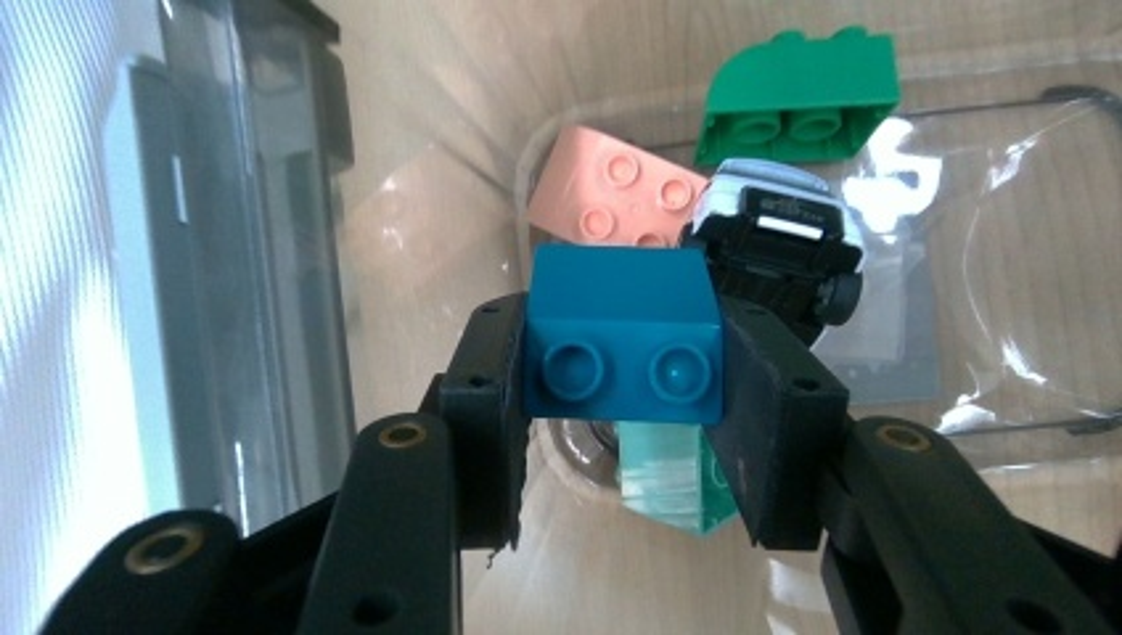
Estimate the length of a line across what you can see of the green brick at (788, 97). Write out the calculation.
Real span ≈ 4.7 cm
Endpoints: (705, 101), (898, 92)
Span in pixels = sqrt((898 - 705)^2 + (101 - 92)^2) = 193 px
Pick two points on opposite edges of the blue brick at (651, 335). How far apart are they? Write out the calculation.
Real span ≈ 3.2 cm
Endpoints: (528, 330), (721, 338)
Span in pixels = sqrt((721 - 528)^2 + (338 - 330)^2) = 193 px
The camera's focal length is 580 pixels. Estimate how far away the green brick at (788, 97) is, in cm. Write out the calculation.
Depth = focal length * real span / span in pixels = 580 * 4.7 / 193 = 14.1 cm
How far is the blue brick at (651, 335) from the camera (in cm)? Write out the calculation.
Depth = focal length * real span / span in pixels = 580 * 3.2 / 193 = 9.6 cm
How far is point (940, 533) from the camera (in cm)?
5.5
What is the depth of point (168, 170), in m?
0.08
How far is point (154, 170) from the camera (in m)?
0.08
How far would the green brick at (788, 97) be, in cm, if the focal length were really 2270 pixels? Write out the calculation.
Depth = focal length * real span / span in pixels = 2270 * 4.7 / 193 = 55.3 cm
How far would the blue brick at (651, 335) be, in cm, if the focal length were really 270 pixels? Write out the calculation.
Depth = focal length * real span / span in pixels = 270 * 3.2 / 193 = 4.5 cm
